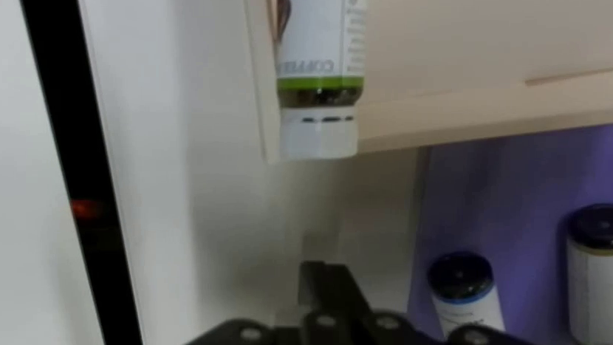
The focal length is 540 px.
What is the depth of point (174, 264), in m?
0.225
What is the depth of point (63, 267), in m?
0.230
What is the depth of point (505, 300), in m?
0.228
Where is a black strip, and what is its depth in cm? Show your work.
Pixel: (94, 213)
Edge pixels: (64, 176), (108, 165)
Size in pixels = sqrt((108 - 64)^2 + (176 - 165)^2) = 45 px
Real size ≈ 1.8 cm
Depth = focal length * real size / size in pixels = 540 * 1.8 / 45 = 21.6 cm
